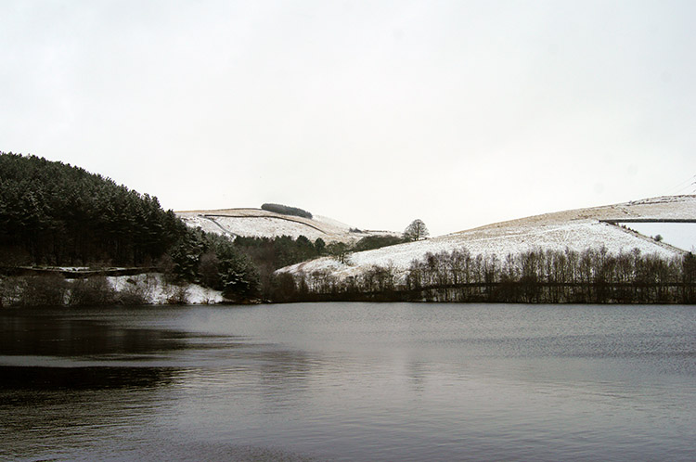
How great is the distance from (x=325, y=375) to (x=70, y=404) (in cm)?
1225

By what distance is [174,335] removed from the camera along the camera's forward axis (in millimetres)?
51625

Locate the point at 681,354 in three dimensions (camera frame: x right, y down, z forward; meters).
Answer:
(21.84, 8.11, 35.66)

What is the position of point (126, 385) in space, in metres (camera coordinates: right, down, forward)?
(-10.28, 7.18, 25.30)

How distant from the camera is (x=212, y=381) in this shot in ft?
87.2

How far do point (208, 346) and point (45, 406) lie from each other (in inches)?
858

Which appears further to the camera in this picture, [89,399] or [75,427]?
[89,399]

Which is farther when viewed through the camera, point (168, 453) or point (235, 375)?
point (235, 375)

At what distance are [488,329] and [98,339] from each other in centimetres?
3697

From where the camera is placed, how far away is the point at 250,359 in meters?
34.9

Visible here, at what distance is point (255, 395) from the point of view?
76.9 feet

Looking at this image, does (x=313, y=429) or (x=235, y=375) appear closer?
(x=313, y=429)

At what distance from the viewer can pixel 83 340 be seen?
1777 inches

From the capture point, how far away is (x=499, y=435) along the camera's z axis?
17484 mm

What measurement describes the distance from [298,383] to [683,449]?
16.0 m

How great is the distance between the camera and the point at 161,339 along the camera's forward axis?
4769 centimetres

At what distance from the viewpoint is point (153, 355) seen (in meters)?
36.4

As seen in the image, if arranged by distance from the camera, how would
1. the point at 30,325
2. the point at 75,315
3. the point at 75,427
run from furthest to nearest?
the point at 75,315 → the point at 30,325 → the point at 75,427

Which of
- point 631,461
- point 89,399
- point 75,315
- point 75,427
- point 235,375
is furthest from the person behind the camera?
point 75,315

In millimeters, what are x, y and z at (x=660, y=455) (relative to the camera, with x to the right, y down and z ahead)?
(8991, 6479, 15680)

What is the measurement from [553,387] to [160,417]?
56.9 feet

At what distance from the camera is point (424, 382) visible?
26578 mm

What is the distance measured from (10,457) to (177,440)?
4.41 metres
